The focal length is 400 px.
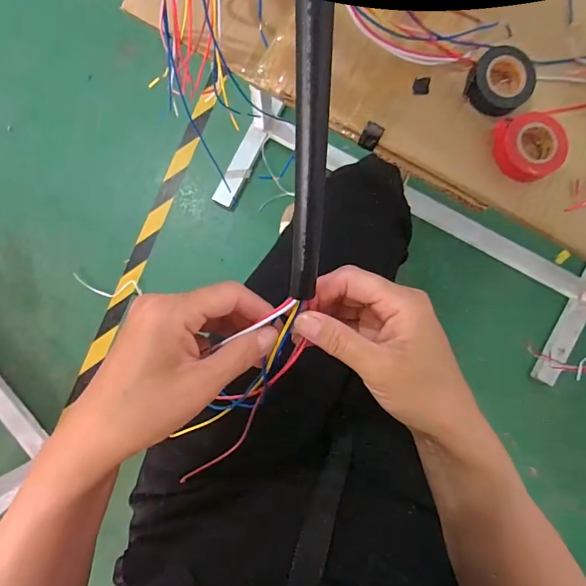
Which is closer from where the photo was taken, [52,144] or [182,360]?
[182,360]

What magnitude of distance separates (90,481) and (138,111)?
0.987 metres

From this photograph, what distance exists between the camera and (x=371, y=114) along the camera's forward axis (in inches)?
14.16

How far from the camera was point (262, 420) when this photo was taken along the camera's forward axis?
0.373 m

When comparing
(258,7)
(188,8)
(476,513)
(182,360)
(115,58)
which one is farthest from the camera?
(115,58)

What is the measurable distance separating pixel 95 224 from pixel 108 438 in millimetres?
911

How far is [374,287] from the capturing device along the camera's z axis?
23.2cm

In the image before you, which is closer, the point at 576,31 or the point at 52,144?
the point at 576,31

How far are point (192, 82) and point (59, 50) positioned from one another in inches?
31.39

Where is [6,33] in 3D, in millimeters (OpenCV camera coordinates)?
(-676, -613, 936)

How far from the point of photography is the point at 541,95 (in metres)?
0.365

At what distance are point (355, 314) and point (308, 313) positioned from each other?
0.050 meters

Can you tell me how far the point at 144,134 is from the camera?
993 millimetres

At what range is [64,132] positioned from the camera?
0.971 meters

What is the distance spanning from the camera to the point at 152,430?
209 millimetres

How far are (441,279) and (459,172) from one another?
68.1 cm

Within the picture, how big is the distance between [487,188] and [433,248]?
2.113 feet

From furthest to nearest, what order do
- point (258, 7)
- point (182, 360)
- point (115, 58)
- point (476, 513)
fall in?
1. point (115, 58)
2. point (258, 7)
3. point (476, 513)
4. point (182, 360)

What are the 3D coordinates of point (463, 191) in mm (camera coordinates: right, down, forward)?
(159, -95, 370)

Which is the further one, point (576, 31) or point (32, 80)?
point (32, 80)

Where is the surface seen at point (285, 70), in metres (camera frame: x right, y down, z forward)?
(-0.007, -0.204, 0.364)

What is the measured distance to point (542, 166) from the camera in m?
0.346

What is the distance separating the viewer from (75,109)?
3.179 ft
